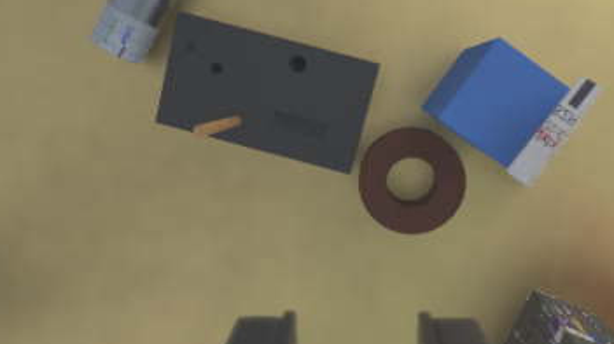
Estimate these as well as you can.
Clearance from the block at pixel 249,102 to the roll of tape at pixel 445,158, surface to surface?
0.5 cm

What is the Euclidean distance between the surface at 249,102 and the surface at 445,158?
12.5 cm

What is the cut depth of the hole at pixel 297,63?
1.7 cm

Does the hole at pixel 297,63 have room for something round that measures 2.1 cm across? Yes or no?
no

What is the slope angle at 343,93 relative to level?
0 degrees

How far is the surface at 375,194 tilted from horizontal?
0 degrees

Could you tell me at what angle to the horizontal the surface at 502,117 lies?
0 degrees

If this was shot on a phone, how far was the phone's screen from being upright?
77 degrees

